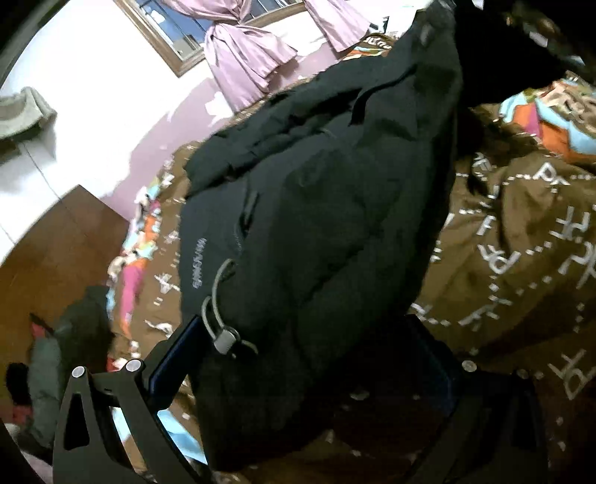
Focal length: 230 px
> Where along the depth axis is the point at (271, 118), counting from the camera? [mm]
Roughly 342 millimetres.
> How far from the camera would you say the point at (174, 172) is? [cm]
Roughly 77.3 centimetres.
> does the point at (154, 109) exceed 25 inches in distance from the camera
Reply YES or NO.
YES.
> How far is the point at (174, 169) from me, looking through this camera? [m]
Roughly 0.791 metres.
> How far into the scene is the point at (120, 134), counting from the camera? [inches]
Roughly 35.5 inches.
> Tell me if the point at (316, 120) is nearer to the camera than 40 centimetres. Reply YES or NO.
YES.
